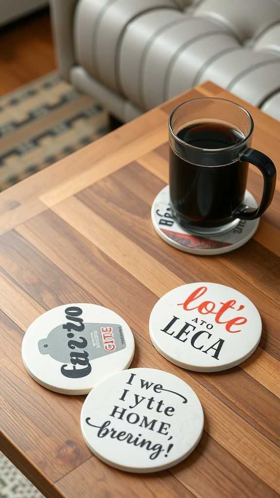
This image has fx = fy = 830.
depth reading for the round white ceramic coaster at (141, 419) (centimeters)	65
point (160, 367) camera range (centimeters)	69
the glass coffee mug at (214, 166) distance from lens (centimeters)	72
